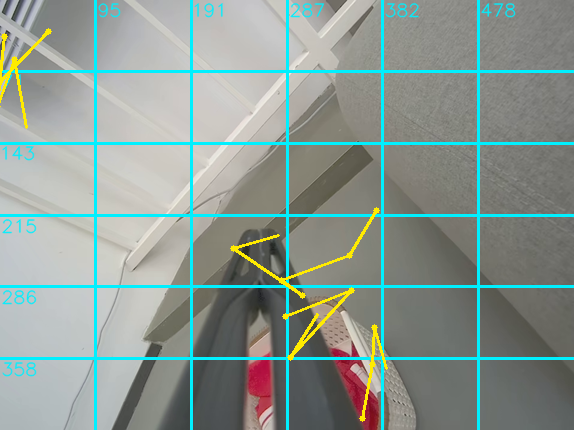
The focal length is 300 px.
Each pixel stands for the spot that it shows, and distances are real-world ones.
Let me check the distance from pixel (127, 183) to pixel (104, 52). 38.7 centimetres
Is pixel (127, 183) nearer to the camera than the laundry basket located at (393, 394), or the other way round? the laundry basket located at (393, 394)
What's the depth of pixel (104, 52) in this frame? 76.7 centimetres
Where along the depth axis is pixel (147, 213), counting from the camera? 96.7 centimetres
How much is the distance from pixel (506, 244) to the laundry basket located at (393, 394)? 25.9 centimetres
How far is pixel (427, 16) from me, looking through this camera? 28.2 centimetres
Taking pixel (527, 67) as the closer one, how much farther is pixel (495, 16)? 3.0 centimetres
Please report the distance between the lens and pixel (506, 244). 20.1 centimetres
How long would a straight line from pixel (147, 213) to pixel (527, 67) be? 100.3 centimetres
